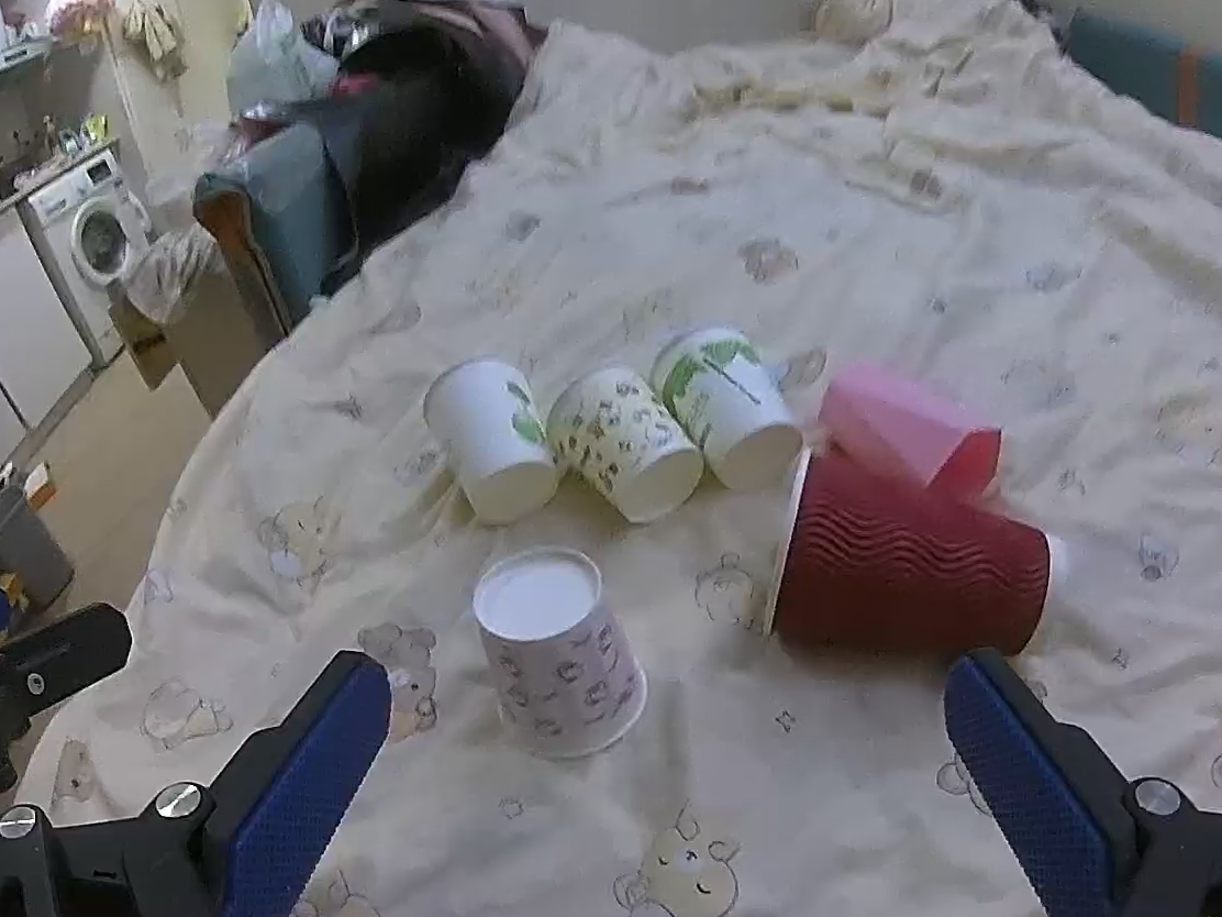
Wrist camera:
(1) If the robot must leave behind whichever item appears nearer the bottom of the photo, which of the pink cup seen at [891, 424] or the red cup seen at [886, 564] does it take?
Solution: the pink cup
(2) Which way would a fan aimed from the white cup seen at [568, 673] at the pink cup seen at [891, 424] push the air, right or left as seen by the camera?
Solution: right
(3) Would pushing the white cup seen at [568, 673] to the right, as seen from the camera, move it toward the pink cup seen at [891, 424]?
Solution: yes
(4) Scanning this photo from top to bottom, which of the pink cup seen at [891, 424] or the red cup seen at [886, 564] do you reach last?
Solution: the red cup
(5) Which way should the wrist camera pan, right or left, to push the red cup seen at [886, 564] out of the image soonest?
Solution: left
